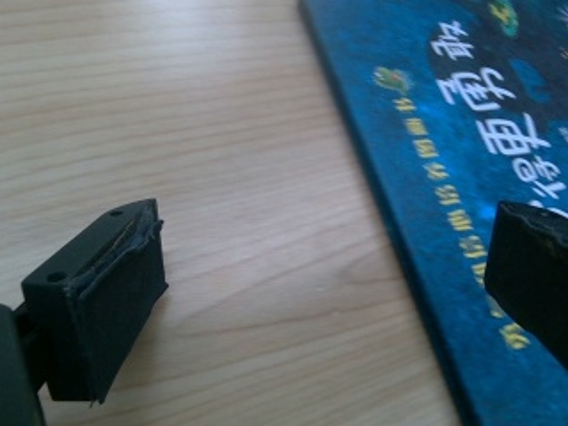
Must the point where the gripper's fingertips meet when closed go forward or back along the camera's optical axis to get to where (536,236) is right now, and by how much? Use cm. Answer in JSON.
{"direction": "back", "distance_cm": 3.6}

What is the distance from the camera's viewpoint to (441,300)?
115mm

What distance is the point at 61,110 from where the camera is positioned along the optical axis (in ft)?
0.40

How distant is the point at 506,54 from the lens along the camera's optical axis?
172mm

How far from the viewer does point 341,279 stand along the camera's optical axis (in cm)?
11.7

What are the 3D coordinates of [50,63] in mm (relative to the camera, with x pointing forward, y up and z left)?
(127, 50, 77)

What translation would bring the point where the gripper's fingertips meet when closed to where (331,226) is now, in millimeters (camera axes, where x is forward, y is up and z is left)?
(13, -2, -5)

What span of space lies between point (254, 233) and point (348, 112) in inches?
2.35

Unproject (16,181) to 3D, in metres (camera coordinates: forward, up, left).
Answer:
(0.108, 0.009, 0.075)

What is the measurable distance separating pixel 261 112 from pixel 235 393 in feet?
0.30

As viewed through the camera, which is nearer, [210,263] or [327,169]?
[210,263]

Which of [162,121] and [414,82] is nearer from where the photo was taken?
[162,121]

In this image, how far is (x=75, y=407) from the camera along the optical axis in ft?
0.28

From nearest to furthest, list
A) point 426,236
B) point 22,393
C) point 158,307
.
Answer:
point 22,393, point 158,307, point 426,236

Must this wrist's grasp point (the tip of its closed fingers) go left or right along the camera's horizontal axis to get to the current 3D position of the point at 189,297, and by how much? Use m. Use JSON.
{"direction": "left", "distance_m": 0.036}

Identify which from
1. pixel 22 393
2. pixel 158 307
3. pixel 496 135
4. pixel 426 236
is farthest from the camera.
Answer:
pixel 496 135

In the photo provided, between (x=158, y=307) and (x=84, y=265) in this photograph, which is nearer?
(x=84, y=265)

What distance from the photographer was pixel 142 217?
0.08 meters

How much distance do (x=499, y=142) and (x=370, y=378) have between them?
0.10m

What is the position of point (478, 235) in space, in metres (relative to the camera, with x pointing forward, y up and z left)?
(0.127, -0.007, -0.065)

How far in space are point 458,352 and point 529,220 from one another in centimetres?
4.9

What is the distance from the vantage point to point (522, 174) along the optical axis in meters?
0.14

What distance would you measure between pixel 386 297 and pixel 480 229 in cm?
4.1

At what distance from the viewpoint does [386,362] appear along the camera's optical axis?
109mm

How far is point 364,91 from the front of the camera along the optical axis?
0.476ft

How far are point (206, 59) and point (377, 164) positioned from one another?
0.241 ft

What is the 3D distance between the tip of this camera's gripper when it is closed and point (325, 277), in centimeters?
1.8
